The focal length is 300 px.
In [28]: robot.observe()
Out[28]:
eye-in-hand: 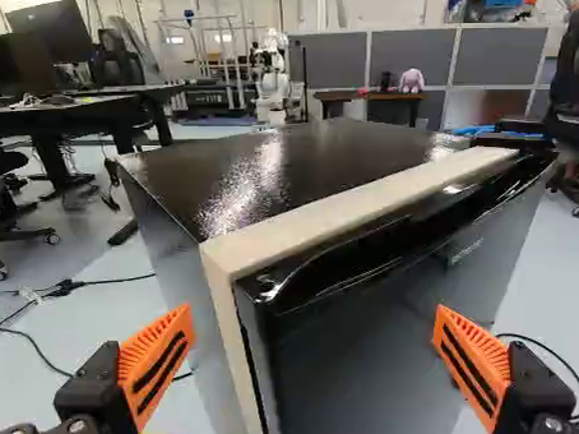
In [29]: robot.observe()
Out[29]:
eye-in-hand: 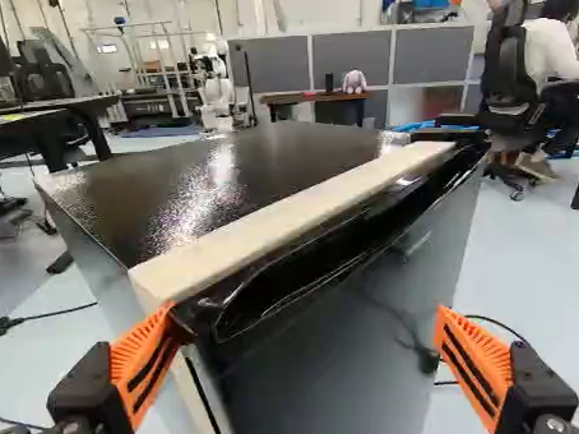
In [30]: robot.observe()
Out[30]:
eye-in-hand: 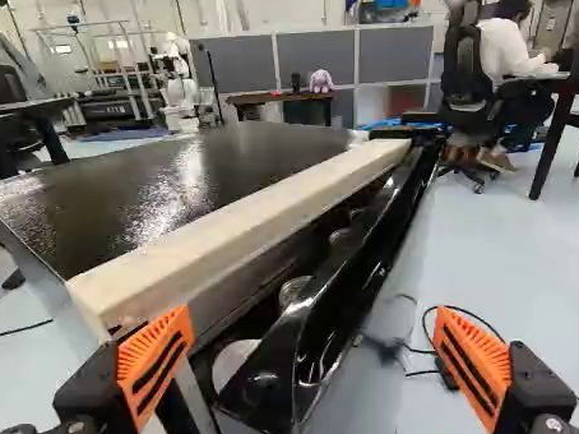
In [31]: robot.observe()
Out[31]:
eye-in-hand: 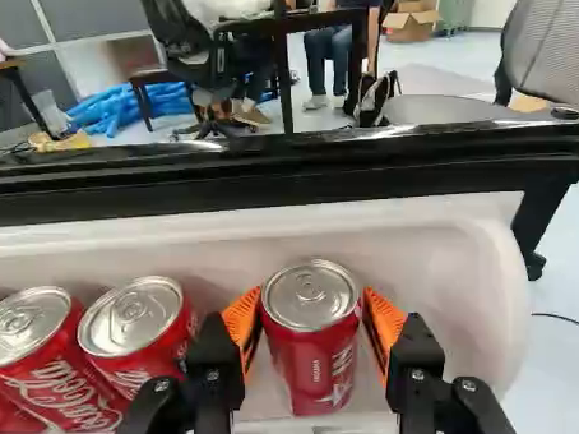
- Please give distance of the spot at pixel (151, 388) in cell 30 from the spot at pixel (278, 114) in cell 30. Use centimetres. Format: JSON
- {"value_cm": 353.5}
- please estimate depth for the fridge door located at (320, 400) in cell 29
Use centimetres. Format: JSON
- {"value_cm": 25.8}
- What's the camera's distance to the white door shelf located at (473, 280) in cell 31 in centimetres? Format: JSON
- {"value_cm": 16.8}
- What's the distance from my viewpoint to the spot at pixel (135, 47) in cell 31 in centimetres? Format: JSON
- {"value_cm": 331.2}
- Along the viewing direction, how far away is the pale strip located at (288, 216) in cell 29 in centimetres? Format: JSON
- {"value_cm": 24.8}
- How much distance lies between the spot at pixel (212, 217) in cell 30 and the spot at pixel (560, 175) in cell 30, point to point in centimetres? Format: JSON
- {"value_cm": 318.3}
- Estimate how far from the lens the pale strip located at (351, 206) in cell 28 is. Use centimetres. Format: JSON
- {"value_cm": 26.2}
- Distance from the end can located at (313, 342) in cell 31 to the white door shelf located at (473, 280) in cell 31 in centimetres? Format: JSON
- {"value_cm": 10.1}
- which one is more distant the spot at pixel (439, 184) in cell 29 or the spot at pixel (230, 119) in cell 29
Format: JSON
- {"value": "spot at pixel (230, 119) in cell 29"}
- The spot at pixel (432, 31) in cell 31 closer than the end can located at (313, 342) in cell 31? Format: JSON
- {"value": false}
